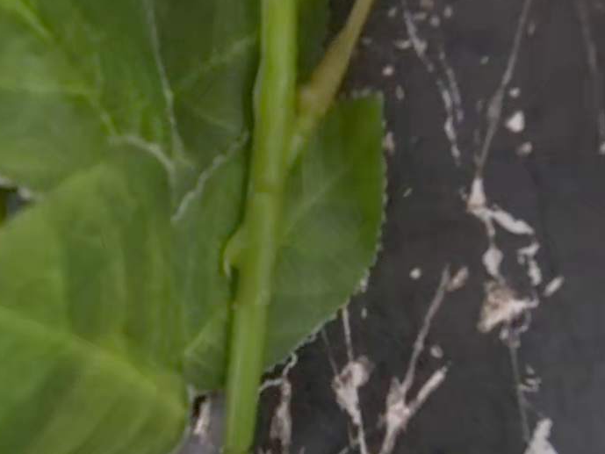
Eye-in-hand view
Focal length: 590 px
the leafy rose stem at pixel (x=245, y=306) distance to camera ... 3 inches
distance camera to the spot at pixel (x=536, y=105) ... 4 inches
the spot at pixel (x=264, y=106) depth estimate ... 3 inches
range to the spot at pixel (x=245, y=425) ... 3 inches
